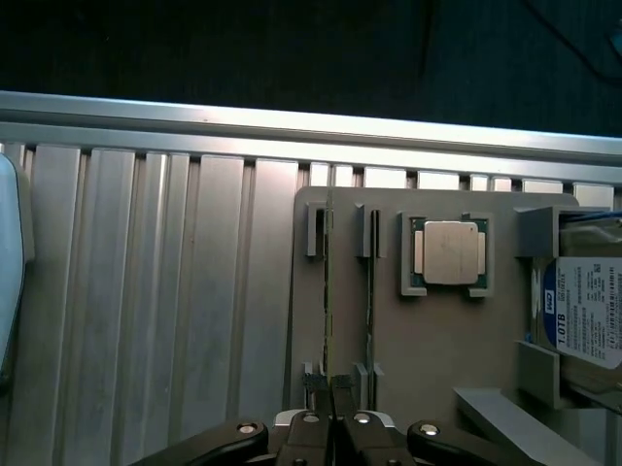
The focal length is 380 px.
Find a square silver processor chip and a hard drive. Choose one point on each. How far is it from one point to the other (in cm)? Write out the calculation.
Square silver processor chip: pixel (451, 251), depth ≈ 25.7 cm
Hard drive: pixel (582, 310), depth ≈ 21.7 cm
Gap in the image plane ≈ 6.9 cm
Depth gap = 25.7 - 21.7 = 4.0 cm
Total distance = √(gap in the image plane² + depth gap²) = √(6.9² + 4.0²) = 8.0 cm
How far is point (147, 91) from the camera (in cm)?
111.7
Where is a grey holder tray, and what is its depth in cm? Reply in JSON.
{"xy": [437, 340], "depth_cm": 26.7}
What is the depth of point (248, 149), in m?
0.280
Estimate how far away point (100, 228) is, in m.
0.274
